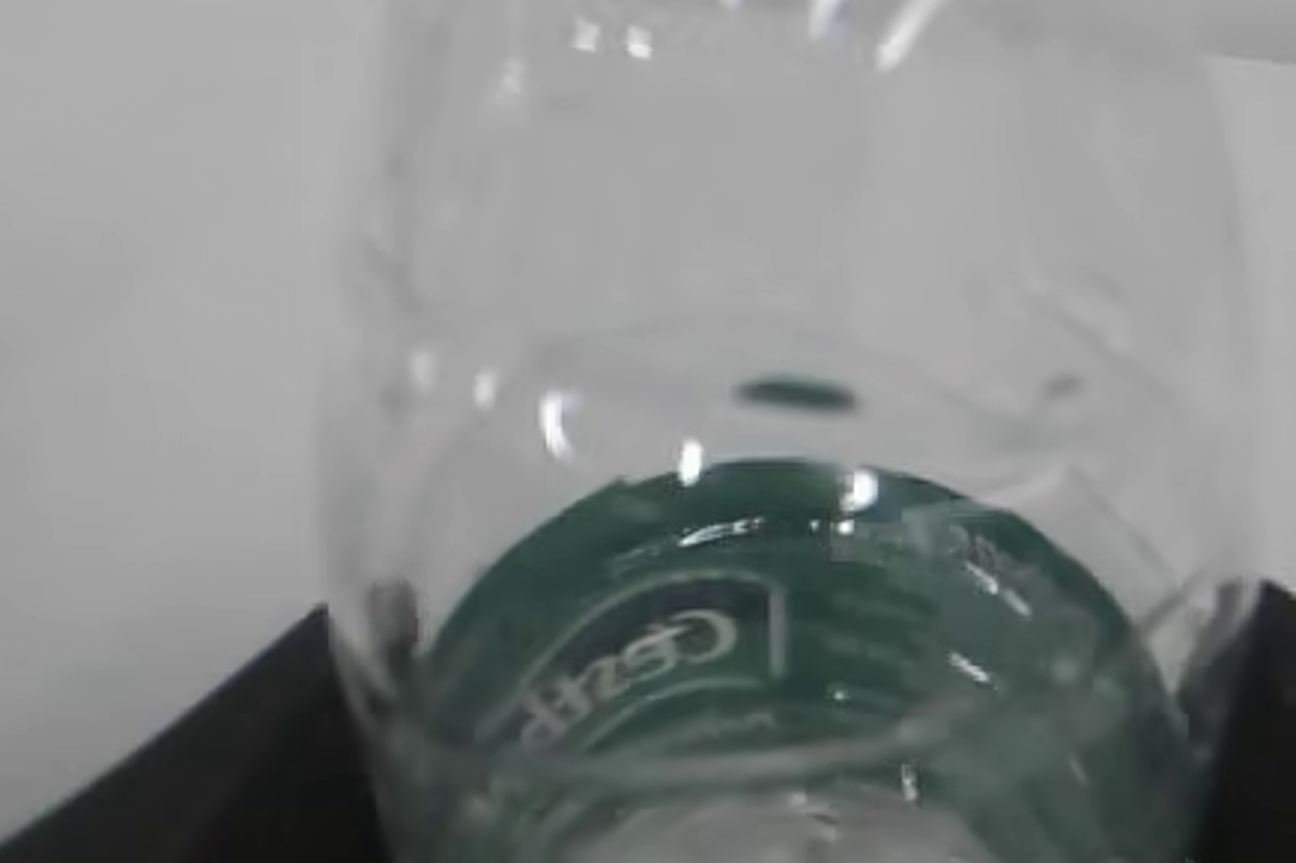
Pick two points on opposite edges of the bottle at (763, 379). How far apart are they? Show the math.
Actual size ≈ 17.2 cm
Opposite edges: (329, 379), (1249, 379)
Size in the image = 1249 − 329 = 920 px
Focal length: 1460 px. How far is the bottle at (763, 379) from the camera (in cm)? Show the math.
Distance from the camera = focal length × actual size / size in the image = 1460 × 17.2 / 920 = 27.3 cm
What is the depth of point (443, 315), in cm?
29.7
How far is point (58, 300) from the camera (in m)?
0.295
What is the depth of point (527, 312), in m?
0.299
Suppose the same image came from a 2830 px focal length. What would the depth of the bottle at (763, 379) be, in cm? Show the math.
Distance from the camera = focal length × actual size / size in the image = 2830 × 17.2 / 920 = 52.9 cm
